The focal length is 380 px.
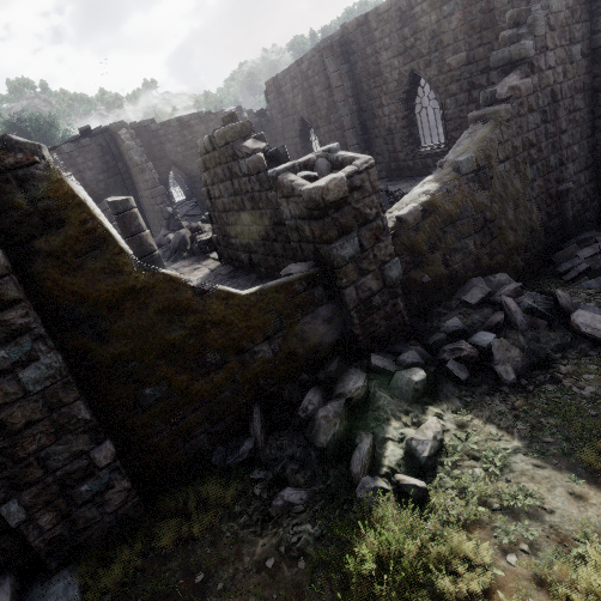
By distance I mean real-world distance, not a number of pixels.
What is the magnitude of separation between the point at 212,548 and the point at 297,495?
1.26 m

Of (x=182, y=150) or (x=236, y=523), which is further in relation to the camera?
(x=182, y=150)

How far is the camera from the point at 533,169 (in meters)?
9.75

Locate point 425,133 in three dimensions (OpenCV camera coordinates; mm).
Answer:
(14936, -20179, 45247)

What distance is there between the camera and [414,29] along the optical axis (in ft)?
44.7

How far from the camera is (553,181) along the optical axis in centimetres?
1032

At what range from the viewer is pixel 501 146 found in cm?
893

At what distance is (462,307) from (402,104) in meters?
11.2

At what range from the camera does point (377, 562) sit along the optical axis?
4582mm

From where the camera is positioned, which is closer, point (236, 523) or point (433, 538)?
point (433, 538)

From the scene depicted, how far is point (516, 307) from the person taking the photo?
769 cm

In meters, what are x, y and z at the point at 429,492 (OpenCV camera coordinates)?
(1.58, 2.35, 5.06)

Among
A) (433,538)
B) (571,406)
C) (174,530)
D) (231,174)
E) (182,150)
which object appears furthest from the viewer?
(182,150)

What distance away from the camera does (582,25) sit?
957 cm

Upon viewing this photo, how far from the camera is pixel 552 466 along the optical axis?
5.17m

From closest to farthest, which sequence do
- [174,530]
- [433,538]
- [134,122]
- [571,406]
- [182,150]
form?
[433,538] → [174,530] → [571,406] → [134,122] → [182,150]

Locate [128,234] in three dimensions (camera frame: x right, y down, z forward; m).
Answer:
(-3.59, -1.40, 7.71)

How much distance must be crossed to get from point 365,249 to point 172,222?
1448cm

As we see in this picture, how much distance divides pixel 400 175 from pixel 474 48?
5.99 m

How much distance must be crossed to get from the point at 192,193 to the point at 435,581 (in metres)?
34.0

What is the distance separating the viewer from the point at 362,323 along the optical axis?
7197 millimetres

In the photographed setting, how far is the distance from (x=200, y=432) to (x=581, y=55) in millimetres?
12780

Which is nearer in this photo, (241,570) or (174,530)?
(241,570)
